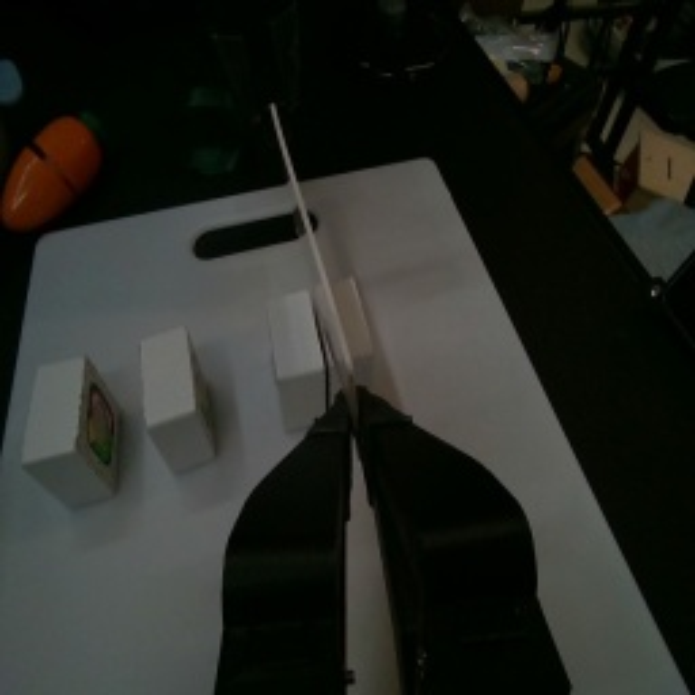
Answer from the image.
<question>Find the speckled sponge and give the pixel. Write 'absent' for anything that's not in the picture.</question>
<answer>absent</answer>
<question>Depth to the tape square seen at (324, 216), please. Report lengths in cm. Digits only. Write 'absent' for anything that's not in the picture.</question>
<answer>absent</answer>
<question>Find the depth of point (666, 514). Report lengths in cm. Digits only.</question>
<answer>18.7</answer>
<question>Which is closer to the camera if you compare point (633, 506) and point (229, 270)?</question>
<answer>point (633, 506)</answer>
